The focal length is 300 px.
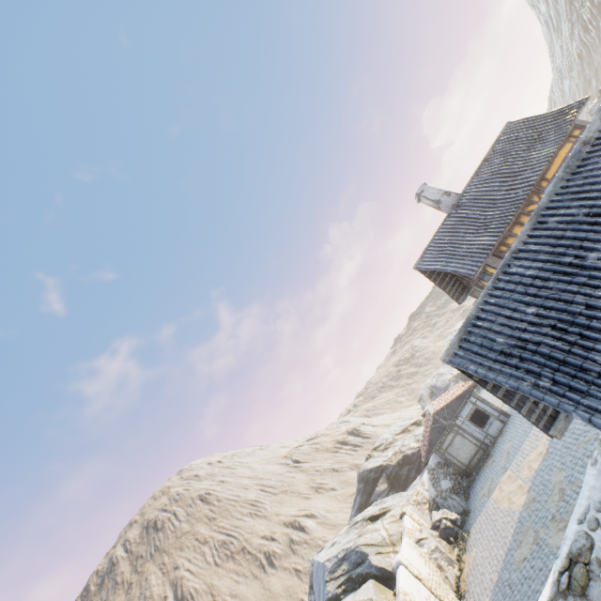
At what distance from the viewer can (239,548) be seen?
50.3 metres

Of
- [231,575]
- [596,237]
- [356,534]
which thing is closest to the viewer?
[596,237]

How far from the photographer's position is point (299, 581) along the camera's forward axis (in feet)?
130

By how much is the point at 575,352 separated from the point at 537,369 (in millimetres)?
574

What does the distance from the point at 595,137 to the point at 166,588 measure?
7387 cm

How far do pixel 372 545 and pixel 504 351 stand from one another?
2016cm

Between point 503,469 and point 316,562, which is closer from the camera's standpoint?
point 503,469

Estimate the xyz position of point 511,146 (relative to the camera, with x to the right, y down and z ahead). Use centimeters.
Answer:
(1150, -837, 1639)

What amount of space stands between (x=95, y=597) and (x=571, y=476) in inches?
3558

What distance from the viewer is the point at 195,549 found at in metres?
54.8

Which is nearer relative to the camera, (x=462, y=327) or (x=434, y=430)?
(x=462, y=327)

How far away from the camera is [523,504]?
14.3 metres

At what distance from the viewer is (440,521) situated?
19.3m

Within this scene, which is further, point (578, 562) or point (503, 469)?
point (503, 469)

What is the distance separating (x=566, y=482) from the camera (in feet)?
40.5

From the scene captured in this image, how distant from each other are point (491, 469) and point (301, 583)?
34120 mm

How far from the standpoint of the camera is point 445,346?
55.5 metres

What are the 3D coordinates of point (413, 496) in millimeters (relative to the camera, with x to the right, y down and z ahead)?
(8102, 14019, 21516)

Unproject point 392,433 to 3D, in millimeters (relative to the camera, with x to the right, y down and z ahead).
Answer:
(12435, 18047, 40812)

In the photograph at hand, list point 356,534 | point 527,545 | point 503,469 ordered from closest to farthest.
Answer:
point 527,545, point 503,469, point 356,534

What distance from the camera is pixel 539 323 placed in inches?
213

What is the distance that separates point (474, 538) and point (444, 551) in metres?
1.84

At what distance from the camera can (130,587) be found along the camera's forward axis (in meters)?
57.3
